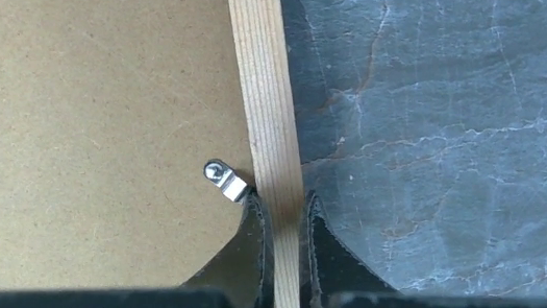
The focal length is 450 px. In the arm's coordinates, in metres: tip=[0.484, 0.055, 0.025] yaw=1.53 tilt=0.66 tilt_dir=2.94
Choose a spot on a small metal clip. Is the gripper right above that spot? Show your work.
Small metal clip: at (221, 174)
Spot straight below the gripper: (286, 196)
Gap right in the image ~ -0.022 m
Gap up in the image ~ 0.010 m
Image right, in the arm's axes = (cos(yaw), sin(yaw)) = (cos(1.53), sin(1.53)) = (0.041, 0.999)
Image up, in the arm's axes = (-sin(yaw), cos(yaw)) = (-0.999, 0.041)
Move = gap right * image right + gap up * image up = -0.022 * (0.041, 0.999) + 0.010 * (-0.999, 0.041) = (-0.011, -0.022) m
Goal = tip + move = (0.484, 0.055) + (-0.011, -0.022) = (0.473, 0.033) m
Length of the move = sqrt((-0.011)**2 + (-0.022)**2) = 0.025 m
Lined up (within 0.02 m)? 0.025 >= 0.02, so no
